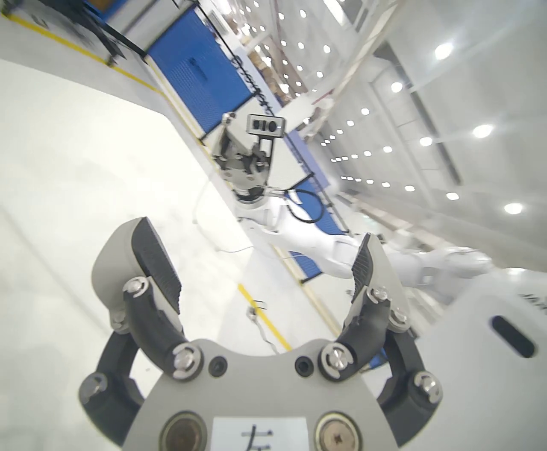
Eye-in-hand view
estimated 3D distance, the point at (456, 34) to the point at (224, 2) ... 4.2 metres
distance from camera to the point at (262, 103) ... 2.8 metres
est. distance the point at (150, 176) to the point at (262, 103) ... 2.8 metres
estimated 3D distance, the point at (88, 55) to the point at (335, 65) ... 5.3 metres
closer one (the point at (88, 55), the point at (456, 34)) ... the point at (88, 55)
the point at (335, 65) distance from lens ... 5.0 metres
the point at (224, 2) compared to the point at (150, 176), nearer ... the point at (150, 176)
estimated depth of the point at (174, 104) ... 3.0 metres
